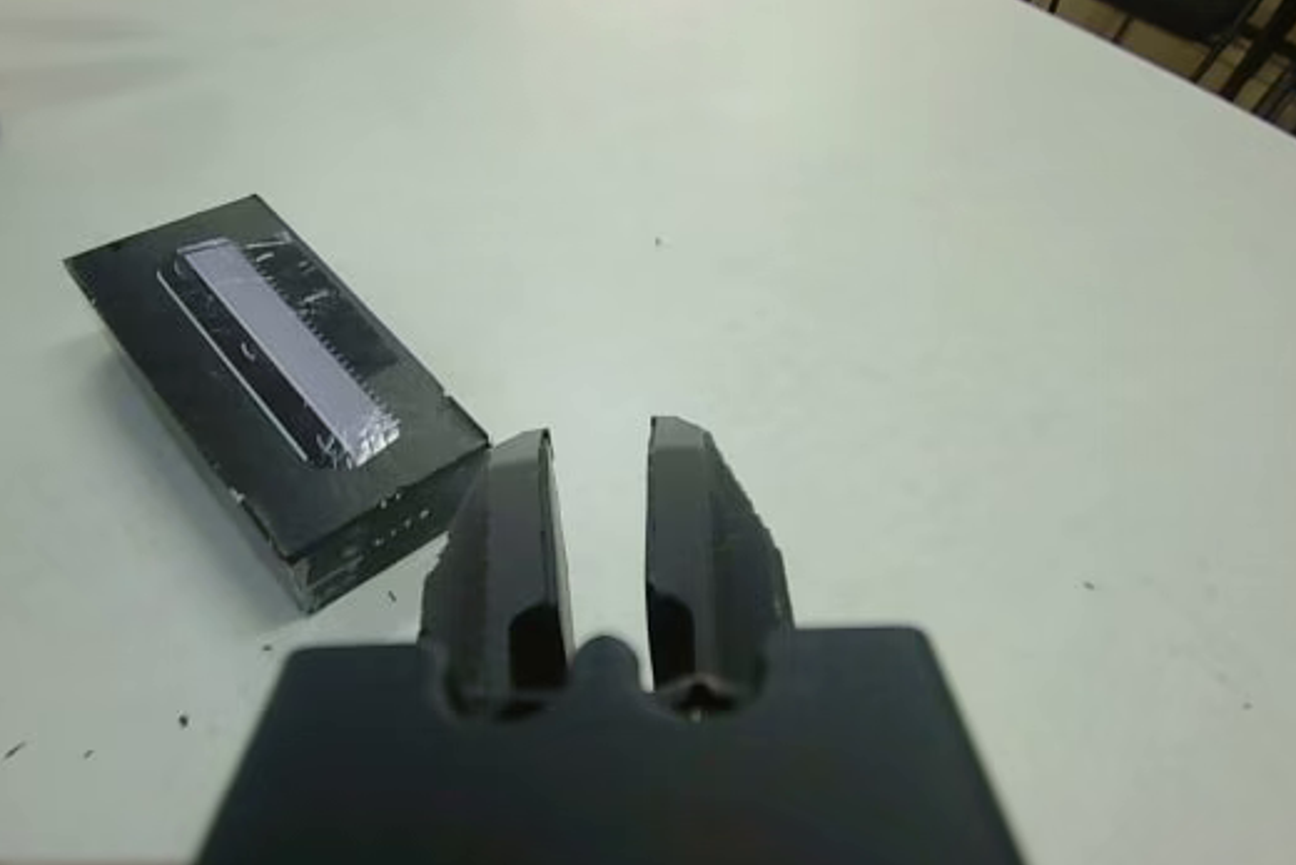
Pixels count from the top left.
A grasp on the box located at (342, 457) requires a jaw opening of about six centimetres.
